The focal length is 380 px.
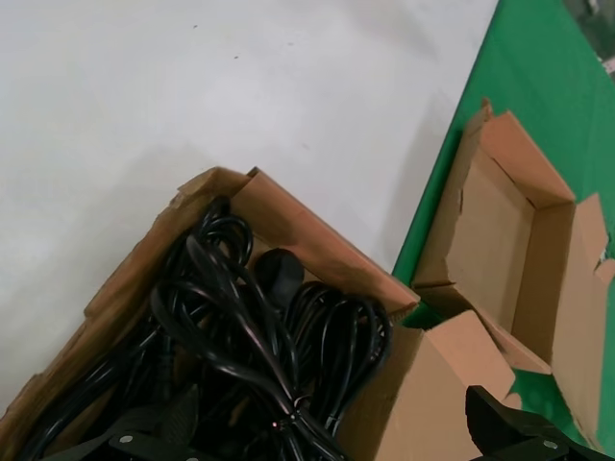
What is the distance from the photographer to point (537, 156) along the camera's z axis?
464 mm

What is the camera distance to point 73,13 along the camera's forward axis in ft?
0.862

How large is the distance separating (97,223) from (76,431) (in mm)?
126

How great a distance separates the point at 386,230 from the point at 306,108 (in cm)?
14.4

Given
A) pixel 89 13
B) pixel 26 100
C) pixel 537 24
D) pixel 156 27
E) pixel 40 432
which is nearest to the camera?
pixel 40 432

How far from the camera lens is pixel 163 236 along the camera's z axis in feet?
0.772

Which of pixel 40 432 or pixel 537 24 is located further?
pixel 537 24

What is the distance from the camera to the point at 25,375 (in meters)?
0.213

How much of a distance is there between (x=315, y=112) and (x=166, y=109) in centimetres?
14.0

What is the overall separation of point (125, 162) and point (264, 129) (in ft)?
0.391

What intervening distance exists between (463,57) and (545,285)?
325 millimetres

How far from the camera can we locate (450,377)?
0.340 m

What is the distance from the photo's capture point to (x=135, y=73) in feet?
0.914

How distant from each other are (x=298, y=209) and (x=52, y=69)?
0.622 feet

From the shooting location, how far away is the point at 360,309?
291mm

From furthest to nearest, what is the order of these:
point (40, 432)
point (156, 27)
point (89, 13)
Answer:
1. point (156, 27)
2. point (89, 13)
3. point (40, 432)

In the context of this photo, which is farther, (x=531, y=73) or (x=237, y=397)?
(x=531, y=73)

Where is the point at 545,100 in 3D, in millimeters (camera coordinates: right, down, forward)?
(394, -222, 622)

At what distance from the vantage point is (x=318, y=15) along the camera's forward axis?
1.275 feet

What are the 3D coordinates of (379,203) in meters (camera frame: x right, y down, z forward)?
(0.071, -0.031, 0.384)

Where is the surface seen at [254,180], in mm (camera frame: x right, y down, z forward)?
(-37, -36, 253)

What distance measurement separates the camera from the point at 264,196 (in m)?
0.262

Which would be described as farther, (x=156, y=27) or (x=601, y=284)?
(x=601, y=284)
